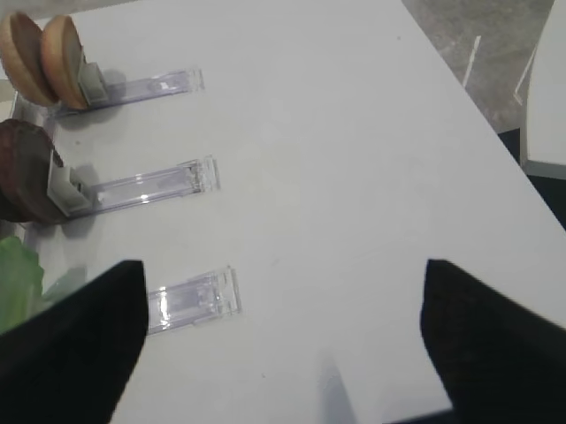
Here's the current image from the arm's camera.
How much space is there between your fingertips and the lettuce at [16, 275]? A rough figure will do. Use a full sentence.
Distance from the claw tips to the lettuce at [16, 275] is estimated at 246 mm.
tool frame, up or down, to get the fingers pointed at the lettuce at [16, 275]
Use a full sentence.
To aim directly at the lettuce at [16, 275], the end effector must shift, in its own frame, down.
